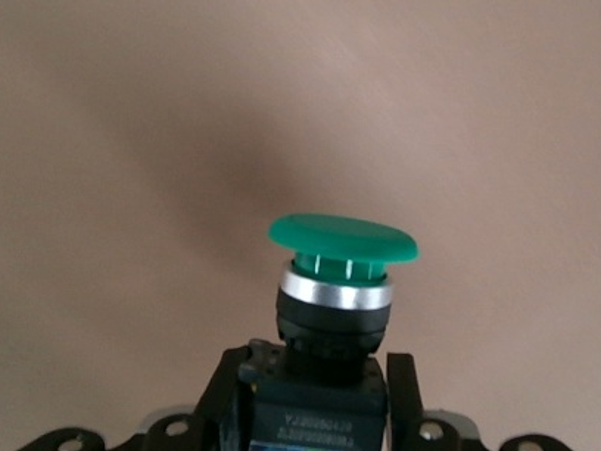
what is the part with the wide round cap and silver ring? It's a mushroom-head push button.
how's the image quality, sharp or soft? It's fairly soft and grainy, with dim, uneven lighting across the background.
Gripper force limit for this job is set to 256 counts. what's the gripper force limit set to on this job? The gripper force limit is 256 counts.
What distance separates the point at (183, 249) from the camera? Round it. 13 inches
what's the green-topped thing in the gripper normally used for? It's pressed by hand to send a control signal, such as starting a machine.
